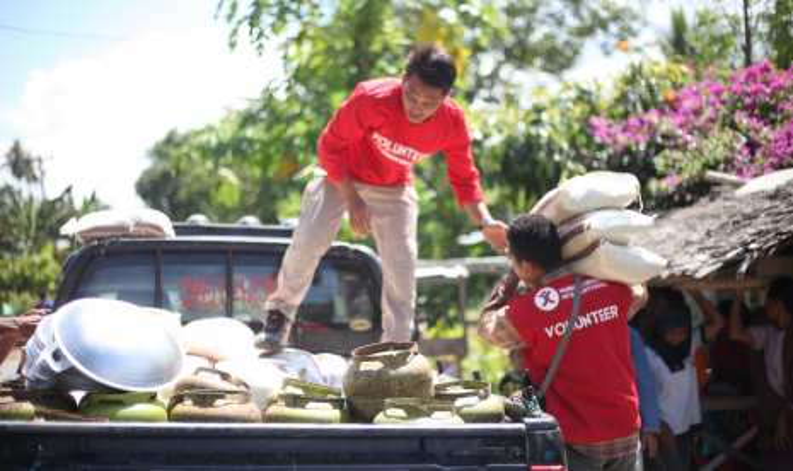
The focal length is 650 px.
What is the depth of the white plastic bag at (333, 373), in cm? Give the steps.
Edge pixels: (330, 353), (330, 386)
True span ≈ 17.6 cm
Span in the image = 386 - 353 = 33 px
Distance from the camera = focal length · true span / span in the image = 650 · 17.6 / 33 = 346.7 cm
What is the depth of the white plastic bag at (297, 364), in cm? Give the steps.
Edge pixels: (261, 355), (320, 370)
True span ≈ 30.3 cm
Span in the image = √((320 - 261)² + (370 - 355)²) = 61 px
Distance from the camera = focal length · true span / span in the image = 650 · 30.3 / 61 = 322.9 cm
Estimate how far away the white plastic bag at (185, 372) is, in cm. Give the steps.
Edge pixels: (158, 397), (205, 358)
True span ≈ 28.2 cm
Span in the image = √((205 - 158)² + (397 - 358)²) = 61 px
Distance from the camera = focal length · true span / span in the image = 650 · 28.2 / 61 = 300.5 cm
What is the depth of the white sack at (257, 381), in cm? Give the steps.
Edge pixels: (215, 364), (263, 409)
True span ≈ 29.8 cm
Span in the image = √((263 - 215)² + (409 - 364)²) = 66 px
Distance from the camera = focal length · true span / span in the image = 650 · 29.8 / 66 = 293.5 cm
